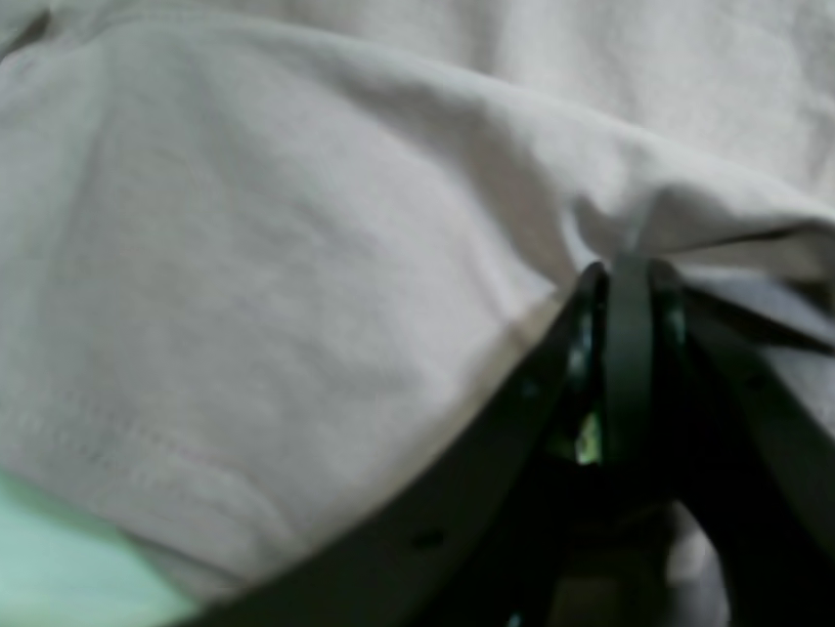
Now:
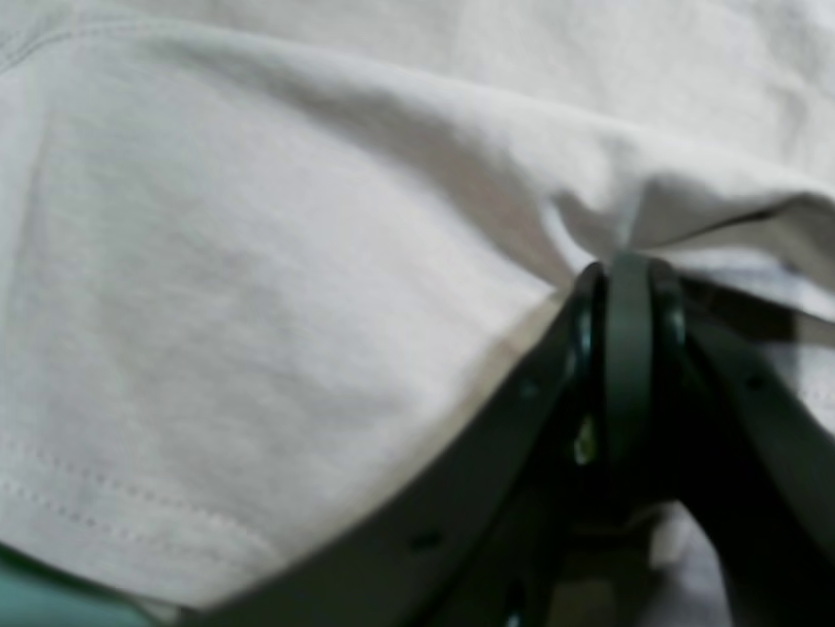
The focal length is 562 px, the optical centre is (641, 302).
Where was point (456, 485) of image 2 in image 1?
on the gripper
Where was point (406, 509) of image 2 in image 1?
on the gripper
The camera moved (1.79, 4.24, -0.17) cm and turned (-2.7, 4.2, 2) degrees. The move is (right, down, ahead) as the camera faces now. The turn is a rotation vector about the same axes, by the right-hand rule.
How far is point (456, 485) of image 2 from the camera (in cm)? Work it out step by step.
Same point in image 1: it moves with the camera, so can't triangulate
Depth ~ 6.4 cm
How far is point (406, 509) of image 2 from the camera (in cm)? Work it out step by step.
Same point in image 1: it moves with the camera, so can't triangulate
Depth ~ 6.0 cm
